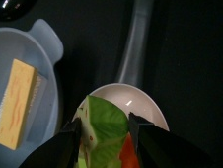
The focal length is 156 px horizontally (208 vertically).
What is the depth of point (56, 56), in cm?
14.4
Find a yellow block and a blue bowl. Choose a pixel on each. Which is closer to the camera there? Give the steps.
Yellow block: pixel (14, 103), depth ≈ 16.3 cm
Blue bowl: pixel (0, 63), depth ≈ 18.3 cm
Depths: 16.3 < 18.3
Closer to the camera: yellow block
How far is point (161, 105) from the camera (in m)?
0.18
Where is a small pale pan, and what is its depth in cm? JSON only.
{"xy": [149, 108], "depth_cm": 17.4}
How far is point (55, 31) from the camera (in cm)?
20.0
